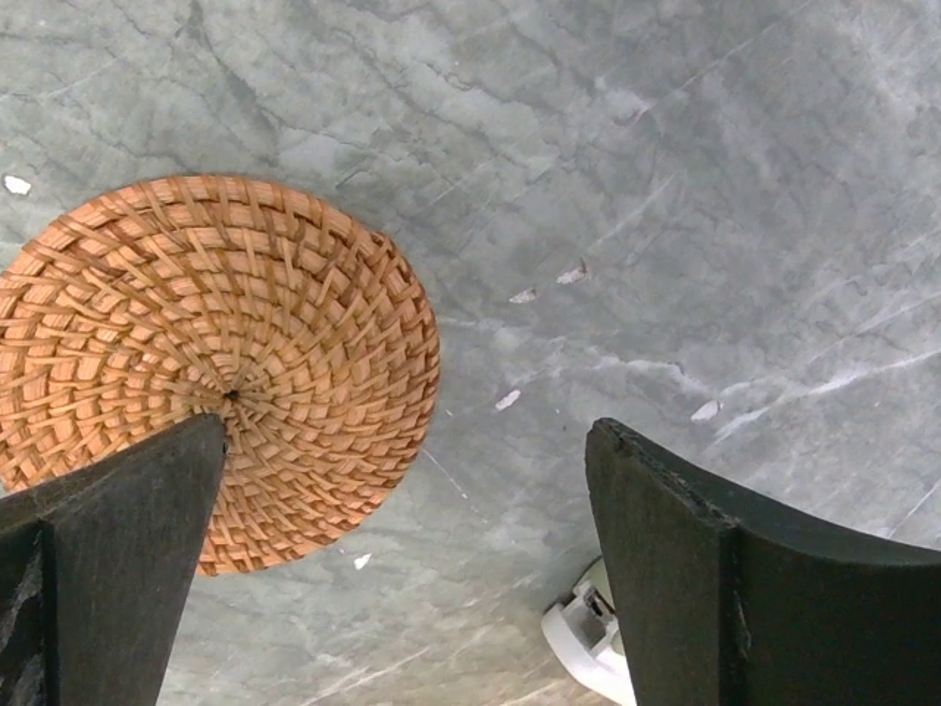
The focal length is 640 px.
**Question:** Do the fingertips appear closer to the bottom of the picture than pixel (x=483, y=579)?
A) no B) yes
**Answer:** A

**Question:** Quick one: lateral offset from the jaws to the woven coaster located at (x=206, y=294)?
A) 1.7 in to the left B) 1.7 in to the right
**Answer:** A

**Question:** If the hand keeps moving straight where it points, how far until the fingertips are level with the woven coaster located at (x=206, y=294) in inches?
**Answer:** 0.7 in

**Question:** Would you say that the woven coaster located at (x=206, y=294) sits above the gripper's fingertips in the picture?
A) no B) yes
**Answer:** B

